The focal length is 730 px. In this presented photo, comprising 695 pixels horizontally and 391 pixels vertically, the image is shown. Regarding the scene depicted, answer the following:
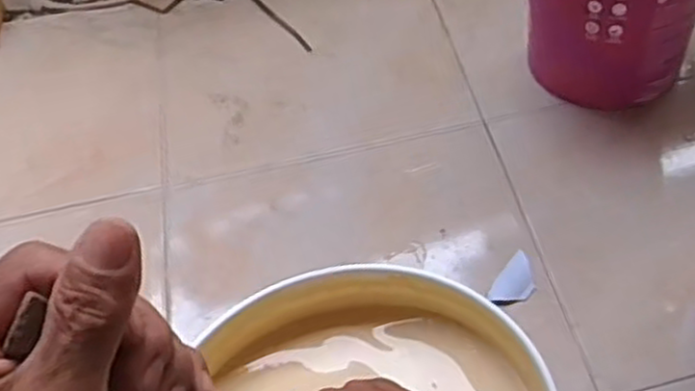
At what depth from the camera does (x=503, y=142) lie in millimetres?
1103

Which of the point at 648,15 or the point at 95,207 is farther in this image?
the point at 95,207

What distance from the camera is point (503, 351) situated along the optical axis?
55.5 centimetres

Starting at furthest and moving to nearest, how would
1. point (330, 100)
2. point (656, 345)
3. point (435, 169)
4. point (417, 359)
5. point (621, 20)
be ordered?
point (330, 100), point (435, 169), point (621, 20), point (656, 345), point (417, 359)

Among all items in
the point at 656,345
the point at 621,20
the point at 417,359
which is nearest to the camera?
the point at 417,359

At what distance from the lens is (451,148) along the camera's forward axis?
1120 millimetres

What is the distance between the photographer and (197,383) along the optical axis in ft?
1.014

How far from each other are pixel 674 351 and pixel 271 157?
66.6 cm

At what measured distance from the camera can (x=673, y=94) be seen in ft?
3.831

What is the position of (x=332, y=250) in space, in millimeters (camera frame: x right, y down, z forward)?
(-17, 79, 1044)

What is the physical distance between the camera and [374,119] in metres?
1.200

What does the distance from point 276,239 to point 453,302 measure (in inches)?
20.78

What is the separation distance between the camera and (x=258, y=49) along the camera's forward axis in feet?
4.341

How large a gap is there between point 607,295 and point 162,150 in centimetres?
72.3

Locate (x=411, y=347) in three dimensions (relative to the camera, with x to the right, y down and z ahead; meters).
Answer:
(0.053, 0.122, 0.579)

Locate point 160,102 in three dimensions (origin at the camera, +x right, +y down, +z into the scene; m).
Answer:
(-0.298, -0.150, 1.273)

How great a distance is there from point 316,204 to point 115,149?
355 millimetres

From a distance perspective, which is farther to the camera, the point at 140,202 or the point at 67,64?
the point at 67,64

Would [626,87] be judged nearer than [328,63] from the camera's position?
Yes

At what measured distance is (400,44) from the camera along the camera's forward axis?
129.8 cm

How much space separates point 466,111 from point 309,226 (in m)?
0.319

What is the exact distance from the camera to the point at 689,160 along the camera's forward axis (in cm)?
105.5

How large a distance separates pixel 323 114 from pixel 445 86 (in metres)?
0.205
